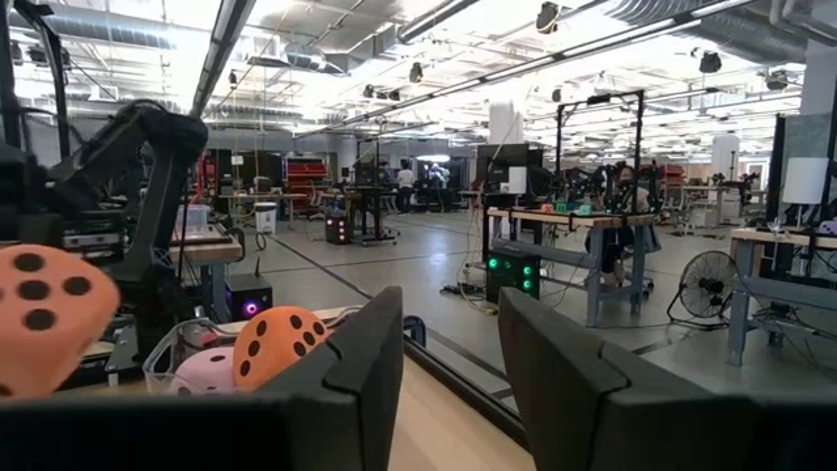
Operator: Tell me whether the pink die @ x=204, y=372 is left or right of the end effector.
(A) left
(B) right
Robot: A
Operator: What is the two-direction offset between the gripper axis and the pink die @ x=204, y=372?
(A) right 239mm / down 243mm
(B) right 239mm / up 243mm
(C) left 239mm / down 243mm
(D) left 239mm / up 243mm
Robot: C
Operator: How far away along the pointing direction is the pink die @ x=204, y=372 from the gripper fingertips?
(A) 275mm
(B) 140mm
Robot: A
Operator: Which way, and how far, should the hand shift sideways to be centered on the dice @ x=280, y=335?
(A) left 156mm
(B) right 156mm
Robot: A
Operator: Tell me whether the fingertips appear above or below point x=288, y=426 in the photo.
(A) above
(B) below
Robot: A
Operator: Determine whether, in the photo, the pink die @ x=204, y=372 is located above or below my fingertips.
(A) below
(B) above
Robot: A
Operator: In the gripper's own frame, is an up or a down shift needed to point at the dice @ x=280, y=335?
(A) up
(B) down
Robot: B
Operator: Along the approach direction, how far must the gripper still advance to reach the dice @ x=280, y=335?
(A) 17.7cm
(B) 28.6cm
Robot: B
